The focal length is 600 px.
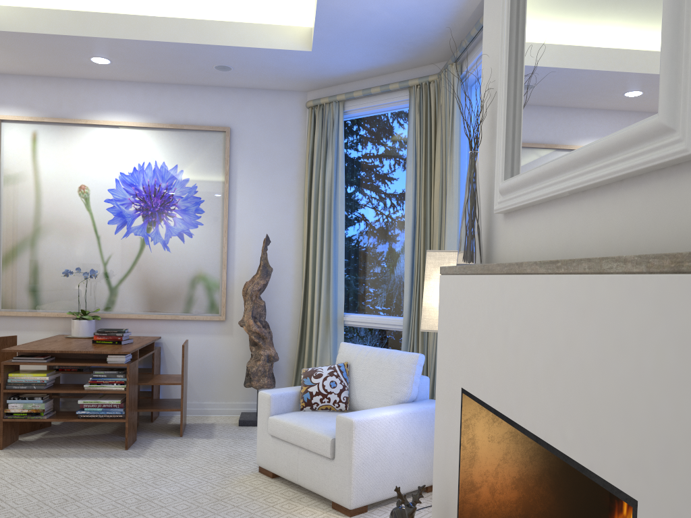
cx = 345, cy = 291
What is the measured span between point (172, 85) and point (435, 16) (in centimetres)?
219

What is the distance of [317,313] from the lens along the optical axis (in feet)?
14.4

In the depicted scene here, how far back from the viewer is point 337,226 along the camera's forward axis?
435 centimetres

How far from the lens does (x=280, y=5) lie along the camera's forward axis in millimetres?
3746

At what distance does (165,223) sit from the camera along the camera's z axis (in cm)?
449

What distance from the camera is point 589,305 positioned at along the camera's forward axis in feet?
3.30

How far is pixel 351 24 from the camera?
10.9 feet

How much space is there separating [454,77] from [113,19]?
2.09 meters

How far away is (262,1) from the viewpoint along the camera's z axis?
372cm

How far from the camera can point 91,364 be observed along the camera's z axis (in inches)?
142

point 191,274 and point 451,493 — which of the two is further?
point 191,274

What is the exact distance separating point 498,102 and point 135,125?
3470mm

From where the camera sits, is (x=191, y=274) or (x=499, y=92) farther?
(x=191, y=274)

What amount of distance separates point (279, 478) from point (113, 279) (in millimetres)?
2167

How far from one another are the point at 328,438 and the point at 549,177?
182 centimetres

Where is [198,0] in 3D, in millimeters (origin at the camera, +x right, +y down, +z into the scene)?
(-909, -1801, 3701)

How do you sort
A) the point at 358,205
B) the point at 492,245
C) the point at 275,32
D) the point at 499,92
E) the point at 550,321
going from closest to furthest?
1. the point at 550,321
2. the point at 499,92
3. the point at 492,245
4. the point at 275,32
5. the point at 358,205

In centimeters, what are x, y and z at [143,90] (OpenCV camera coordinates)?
(-151, -150, 446)

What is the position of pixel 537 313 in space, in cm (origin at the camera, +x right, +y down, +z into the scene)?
(39, 5, 121)

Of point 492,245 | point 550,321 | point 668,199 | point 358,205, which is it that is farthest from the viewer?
point 358,205

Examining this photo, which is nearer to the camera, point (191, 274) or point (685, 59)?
point (685, 59)

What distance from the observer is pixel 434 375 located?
3.74 meters

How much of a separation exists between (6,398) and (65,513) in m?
1.27
